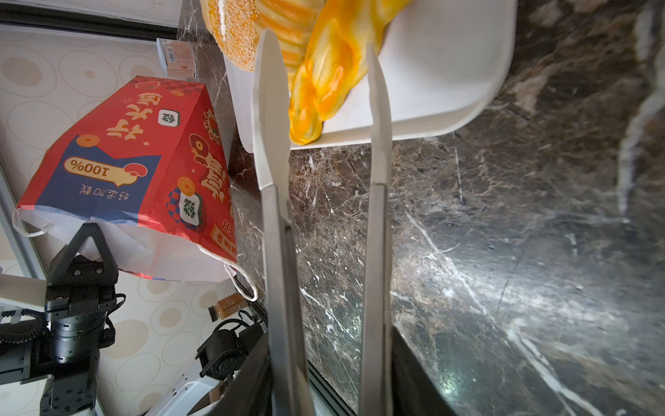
The white tray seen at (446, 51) lies ahead of the gripper tips, along the gripper axis, by 0.092 metres.
I need to move sideways to line up with the crumb-coated orange-yellow bread seen at (236, 19), and the move is 0.087 metres to the left.
The left-right offset of the white tray with respect to the end effector is 0.066 metres to the right.
Right now, the bag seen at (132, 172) is 0.322 metres from the gripper tips.
In the pointing direction, the distance still to close between the jaws and the crumb-coated orange-yellow bread seen at (236, 19) is 0.208 metres.
